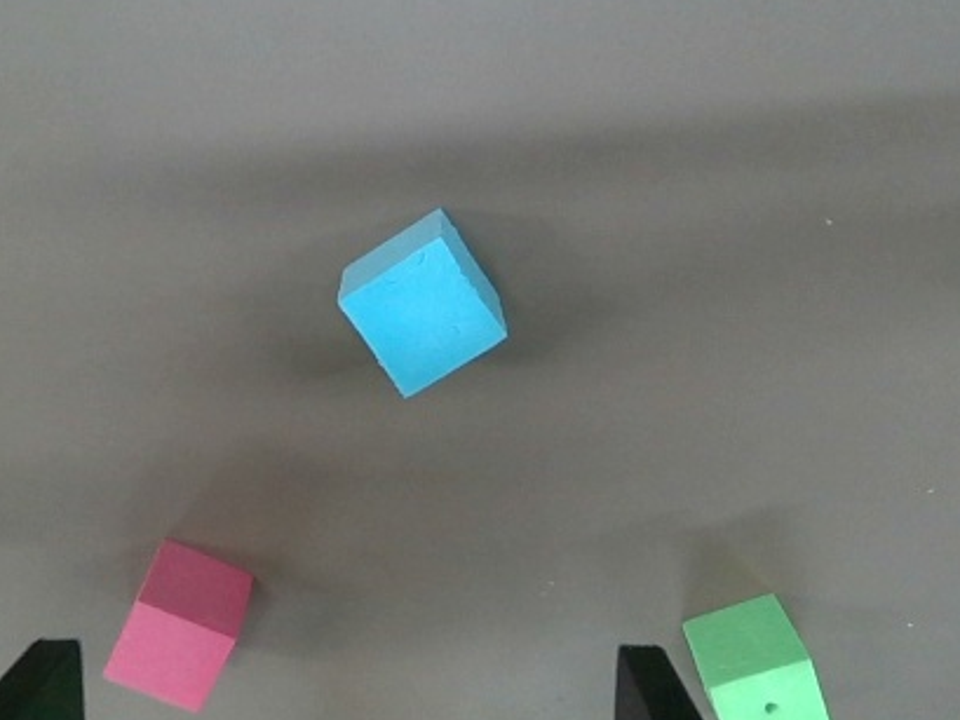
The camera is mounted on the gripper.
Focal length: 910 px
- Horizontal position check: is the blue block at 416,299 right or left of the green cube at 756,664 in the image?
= left
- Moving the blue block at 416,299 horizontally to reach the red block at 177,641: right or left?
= left
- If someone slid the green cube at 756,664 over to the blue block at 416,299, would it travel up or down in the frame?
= up
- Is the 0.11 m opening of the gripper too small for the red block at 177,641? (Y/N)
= N
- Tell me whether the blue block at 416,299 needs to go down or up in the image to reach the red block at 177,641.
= down
